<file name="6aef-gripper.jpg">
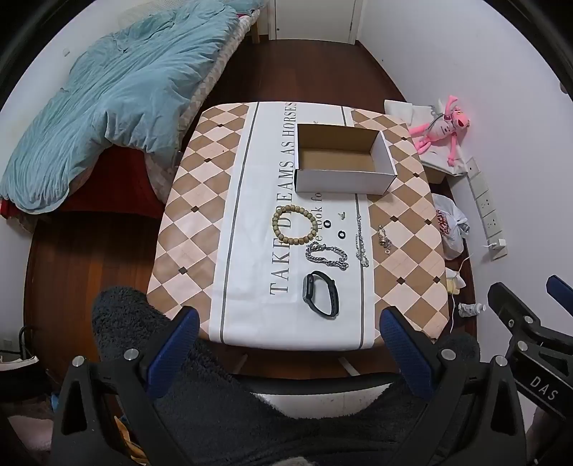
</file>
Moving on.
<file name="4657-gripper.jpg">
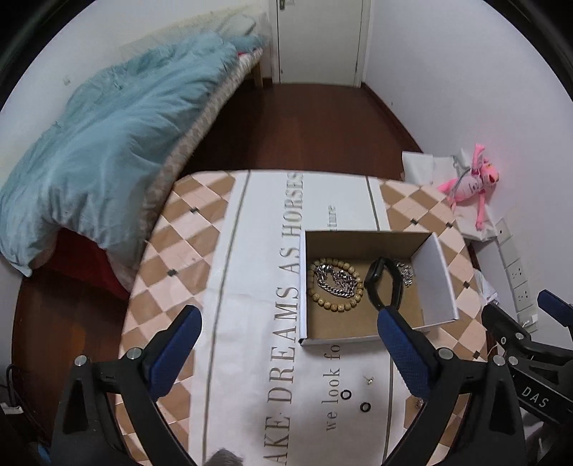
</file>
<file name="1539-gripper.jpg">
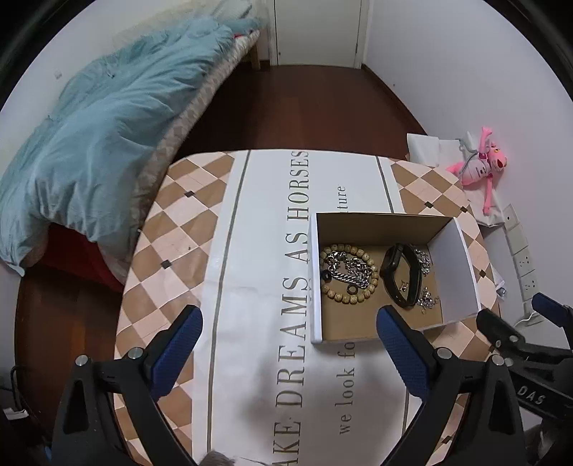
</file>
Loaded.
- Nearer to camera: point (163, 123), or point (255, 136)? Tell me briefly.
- Should be point (163, 123).
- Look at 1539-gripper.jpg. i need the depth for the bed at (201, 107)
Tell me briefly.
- About 53.9 cm.
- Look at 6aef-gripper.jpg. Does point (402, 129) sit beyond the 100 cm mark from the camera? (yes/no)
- no
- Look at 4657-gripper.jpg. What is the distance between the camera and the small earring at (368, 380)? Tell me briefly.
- Looks like 21.7 cm.
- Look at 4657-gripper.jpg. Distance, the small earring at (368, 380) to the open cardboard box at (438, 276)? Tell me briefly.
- Around 15.5 cm, point to point.
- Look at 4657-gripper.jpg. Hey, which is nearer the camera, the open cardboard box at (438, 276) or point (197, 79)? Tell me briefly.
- The open cardboard box at (438, 276) is the nearer one.
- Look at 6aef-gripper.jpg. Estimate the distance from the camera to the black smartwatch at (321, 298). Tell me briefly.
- That's 34.3 cm.
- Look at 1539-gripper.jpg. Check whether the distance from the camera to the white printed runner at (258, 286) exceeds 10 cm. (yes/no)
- yes
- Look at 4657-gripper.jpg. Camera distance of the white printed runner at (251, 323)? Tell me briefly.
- Estimated at 26.1 cm.
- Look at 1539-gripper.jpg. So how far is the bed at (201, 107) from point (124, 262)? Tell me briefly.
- approx 49.7 cm
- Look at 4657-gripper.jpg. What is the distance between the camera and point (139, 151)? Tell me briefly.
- I'd estimate 33.2 cm.
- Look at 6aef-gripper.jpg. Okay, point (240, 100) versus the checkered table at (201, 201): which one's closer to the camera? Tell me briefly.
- The nearer one is the checkered table at (201, 201).
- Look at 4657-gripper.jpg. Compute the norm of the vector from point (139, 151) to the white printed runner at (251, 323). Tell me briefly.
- Looks like 37.9 cm.
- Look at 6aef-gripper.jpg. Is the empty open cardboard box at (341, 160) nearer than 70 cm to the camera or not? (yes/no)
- yes
